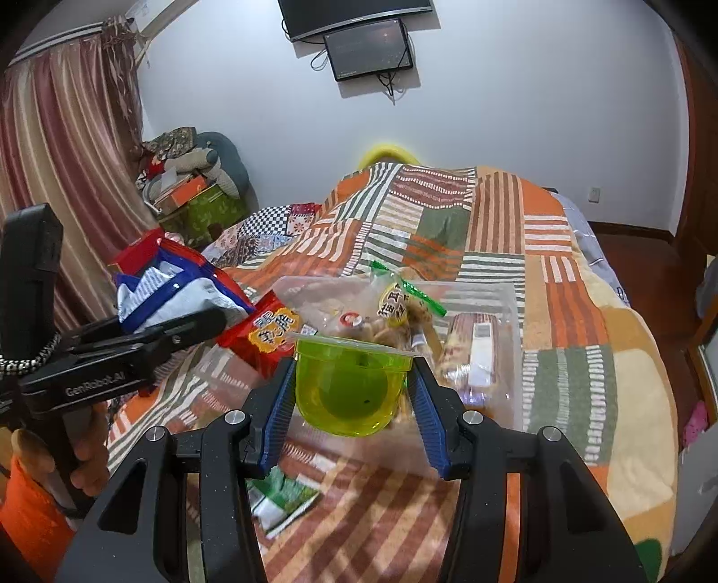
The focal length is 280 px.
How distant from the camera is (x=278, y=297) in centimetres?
31.6

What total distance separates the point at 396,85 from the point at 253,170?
3.368 ft

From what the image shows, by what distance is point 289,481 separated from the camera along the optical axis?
17.7 centimetres

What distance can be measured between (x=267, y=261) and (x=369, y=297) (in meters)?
0.408

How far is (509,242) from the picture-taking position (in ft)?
1.572

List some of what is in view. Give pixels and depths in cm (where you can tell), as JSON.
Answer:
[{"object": "green sachet", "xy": [282, 498], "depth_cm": 15.8}, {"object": "green jelly cup", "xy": [350, 385], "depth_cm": 11.0}, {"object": "clear plastic box", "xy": [493, 292]}, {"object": "red snack packet", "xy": [265, 337], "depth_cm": 25.5}, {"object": "wrapped snack bar", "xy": [475, 354], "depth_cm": 16.9}]

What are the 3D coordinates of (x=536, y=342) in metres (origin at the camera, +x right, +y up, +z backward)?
(0.194, -0.048, -0.242)

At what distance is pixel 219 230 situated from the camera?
1.223 m

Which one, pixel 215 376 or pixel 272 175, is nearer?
pixel 215 376

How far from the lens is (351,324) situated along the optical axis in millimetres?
210

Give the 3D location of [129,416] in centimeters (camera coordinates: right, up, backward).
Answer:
(-34.8, -18.7, -30.0)

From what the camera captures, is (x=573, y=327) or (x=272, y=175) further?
(x=272, y=175)

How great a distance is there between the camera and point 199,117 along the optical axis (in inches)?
54.37

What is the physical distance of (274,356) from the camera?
24.4cm

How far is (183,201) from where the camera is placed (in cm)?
129.0

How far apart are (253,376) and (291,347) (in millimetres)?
79

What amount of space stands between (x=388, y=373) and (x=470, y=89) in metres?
1.498
